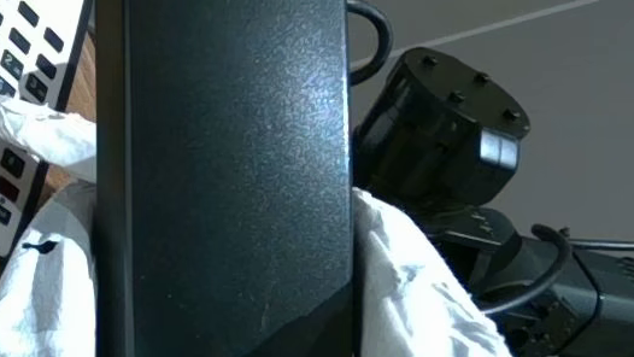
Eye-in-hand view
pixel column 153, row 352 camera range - 9.1 cm.
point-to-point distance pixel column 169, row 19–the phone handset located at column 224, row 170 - 2.1 cm.
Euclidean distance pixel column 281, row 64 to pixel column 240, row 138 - 1.1 cm.
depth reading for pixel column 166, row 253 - 9.5 cm.
